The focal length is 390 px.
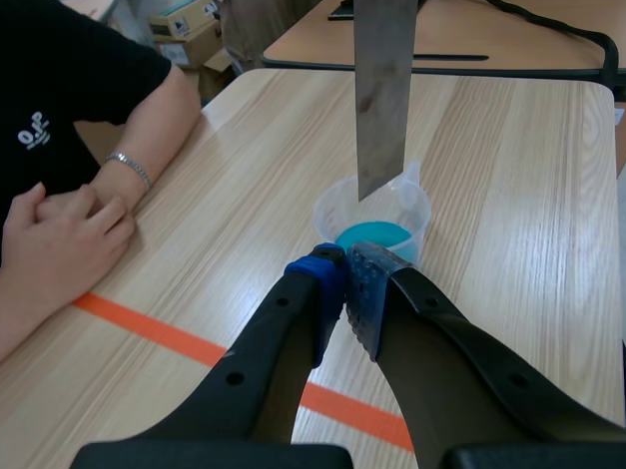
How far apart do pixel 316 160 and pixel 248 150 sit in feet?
0.360

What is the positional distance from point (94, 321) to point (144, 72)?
0.372 m

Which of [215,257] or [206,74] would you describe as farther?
[206,74]

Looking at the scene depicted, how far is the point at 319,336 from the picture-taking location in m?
0.112

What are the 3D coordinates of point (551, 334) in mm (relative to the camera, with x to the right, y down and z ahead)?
(189, 80, 305)

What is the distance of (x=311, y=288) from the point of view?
0.328 feet

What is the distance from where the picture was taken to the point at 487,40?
26.26 inches

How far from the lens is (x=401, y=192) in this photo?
1.117 ft

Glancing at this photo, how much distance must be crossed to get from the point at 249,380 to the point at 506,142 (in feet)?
1.631

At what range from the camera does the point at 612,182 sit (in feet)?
1.331

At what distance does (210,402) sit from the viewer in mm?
63

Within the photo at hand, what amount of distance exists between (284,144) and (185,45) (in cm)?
167.5

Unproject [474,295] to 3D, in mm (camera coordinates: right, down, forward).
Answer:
(142, 54, 341)

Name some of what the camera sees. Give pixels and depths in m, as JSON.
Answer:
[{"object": "plate", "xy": [383, 86], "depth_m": 0.220}, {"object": "blue cup", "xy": [328, 209], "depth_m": 0.347}]

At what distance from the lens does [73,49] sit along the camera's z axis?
0.517 m

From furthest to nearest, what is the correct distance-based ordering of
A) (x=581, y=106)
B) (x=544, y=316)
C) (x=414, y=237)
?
(x=581, y=106) > (x=544, y=316) > (x=414, y=237)

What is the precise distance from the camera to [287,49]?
78.1 centimetres

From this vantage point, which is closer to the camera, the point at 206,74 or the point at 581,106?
the point at 581,106
